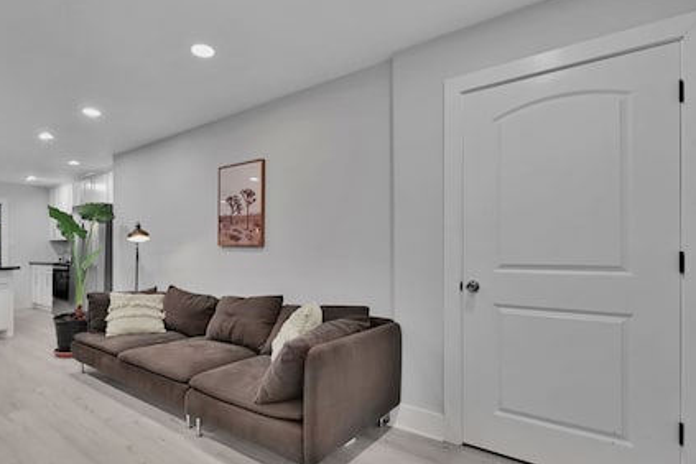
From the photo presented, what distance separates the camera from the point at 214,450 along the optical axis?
2.27 metres

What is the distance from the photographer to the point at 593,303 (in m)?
2.07

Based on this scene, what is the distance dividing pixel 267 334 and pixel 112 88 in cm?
239

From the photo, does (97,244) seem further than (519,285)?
Yes

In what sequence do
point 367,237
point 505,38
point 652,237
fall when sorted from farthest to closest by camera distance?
1. point 367,237
2. point 505,38
3. point 652,237

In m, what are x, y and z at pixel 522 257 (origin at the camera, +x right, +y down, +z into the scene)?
(0.94, 0.15, 2.27)

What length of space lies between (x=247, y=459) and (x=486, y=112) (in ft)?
7.82

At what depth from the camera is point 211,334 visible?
133 inches

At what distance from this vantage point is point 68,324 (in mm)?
4120

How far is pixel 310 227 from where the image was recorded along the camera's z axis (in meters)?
3.29

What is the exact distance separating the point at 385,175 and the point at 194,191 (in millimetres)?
2359

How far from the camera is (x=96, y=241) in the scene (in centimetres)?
612

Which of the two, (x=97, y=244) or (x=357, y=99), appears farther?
(x=97, y=244)

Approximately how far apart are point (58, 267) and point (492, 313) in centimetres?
732

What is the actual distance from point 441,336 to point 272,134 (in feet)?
7.38

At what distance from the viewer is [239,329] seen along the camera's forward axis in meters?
3.20

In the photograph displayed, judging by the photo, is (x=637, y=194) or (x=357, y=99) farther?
(x=357, y=99)

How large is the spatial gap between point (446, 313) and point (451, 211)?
2.03 feet

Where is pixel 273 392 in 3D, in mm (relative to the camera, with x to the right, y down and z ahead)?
(-386, 829, 2024)

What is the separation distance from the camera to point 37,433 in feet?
7.75

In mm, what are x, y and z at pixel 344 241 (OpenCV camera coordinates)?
(-36, 79, 3096)

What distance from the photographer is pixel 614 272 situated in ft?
6.71

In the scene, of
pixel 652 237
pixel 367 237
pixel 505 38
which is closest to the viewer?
pixel 652 237
